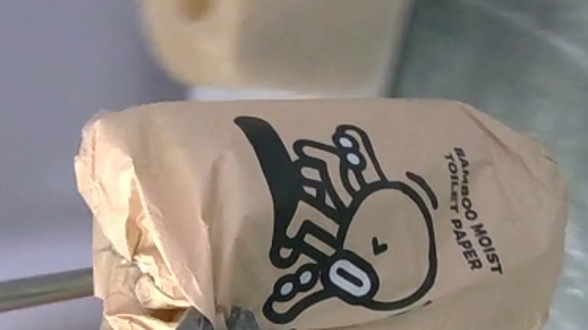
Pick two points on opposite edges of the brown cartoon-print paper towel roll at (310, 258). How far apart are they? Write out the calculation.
Actual size ≈ 13.6 cm
Endpoints: (95, 258), (561, 258)
Size in pixels = 561 − 95 = 466 px
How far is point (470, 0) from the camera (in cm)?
39.1
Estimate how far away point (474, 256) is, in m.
0.17
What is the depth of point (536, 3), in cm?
35.8
